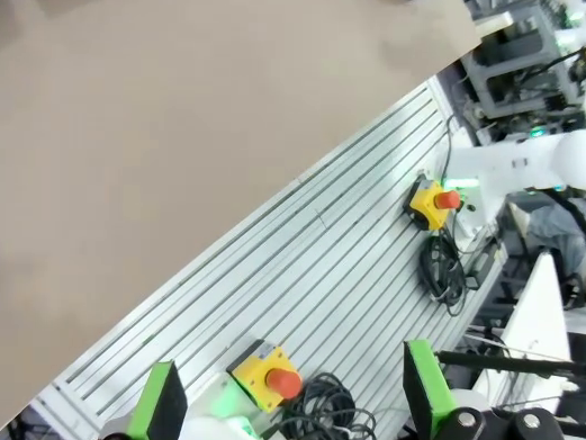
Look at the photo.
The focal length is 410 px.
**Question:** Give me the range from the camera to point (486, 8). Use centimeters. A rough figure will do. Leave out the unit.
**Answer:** 239

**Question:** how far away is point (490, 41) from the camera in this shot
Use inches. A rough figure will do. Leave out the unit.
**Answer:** 95

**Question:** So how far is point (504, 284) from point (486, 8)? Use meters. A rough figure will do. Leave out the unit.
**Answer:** 1.93

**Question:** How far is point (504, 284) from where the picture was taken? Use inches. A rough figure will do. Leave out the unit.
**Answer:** 99

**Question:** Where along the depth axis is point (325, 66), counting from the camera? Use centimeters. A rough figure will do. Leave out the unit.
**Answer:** 55

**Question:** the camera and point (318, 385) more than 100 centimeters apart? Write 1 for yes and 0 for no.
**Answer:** 0

